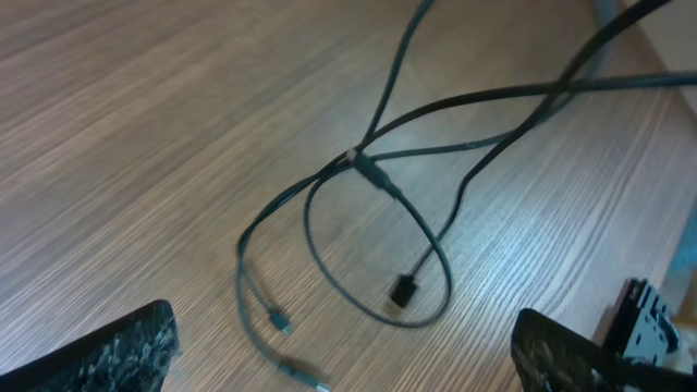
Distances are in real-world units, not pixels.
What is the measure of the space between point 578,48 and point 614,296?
373 mm

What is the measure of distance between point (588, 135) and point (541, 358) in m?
0.55

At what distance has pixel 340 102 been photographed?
0.36 metres

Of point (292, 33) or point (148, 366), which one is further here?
point (292, 33)

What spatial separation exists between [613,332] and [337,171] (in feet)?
1.43

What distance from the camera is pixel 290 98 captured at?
13.45 inches

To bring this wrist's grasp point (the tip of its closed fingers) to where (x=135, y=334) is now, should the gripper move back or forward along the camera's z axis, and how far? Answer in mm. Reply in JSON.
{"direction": "back", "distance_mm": 17}

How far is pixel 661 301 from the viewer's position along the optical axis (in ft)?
1.58

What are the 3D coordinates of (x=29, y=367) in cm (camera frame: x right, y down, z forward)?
(-5.4, 2.9, 5.9)

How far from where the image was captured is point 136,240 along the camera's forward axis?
0.27 m

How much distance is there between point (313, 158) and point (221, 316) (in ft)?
0.53

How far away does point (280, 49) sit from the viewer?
0.34m

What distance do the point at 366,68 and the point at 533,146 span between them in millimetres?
251

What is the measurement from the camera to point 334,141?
353 mm

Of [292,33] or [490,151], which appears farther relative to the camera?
[490,151]

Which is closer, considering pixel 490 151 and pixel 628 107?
pixel 490 151

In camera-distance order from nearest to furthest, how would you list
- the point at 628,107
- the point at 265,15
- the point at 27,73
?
the point at 27,73, the point at 265,15, the point at 628,107

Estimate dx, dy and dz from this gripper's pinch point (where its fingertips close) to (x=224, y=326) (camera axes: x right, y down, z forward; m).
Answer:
(-0.101, 0.072, 0.193)

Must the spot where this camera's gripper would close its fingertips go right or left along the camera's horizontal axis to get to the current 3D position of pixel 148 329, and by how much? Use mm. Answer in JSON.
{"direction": "left", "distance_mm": 46}

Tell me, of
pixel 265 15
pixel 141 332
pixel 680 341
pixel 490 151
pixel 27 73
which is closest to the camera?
pixel 141 332

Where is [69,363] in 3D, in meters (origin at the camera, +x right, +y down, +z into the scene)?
(-0.048, 0.029, 0.060)

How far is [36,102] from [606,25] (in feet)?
2.50

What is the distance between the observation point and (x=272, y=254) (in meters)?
0.31

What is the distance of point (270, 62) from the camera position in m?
0.34

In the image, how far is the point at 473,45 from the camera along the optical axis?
0.45m

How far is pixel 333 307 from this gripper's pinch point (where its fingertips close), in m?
0.24

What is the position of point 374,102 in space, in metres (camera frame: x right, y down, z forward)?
(0.027, -0.101, 0.378)
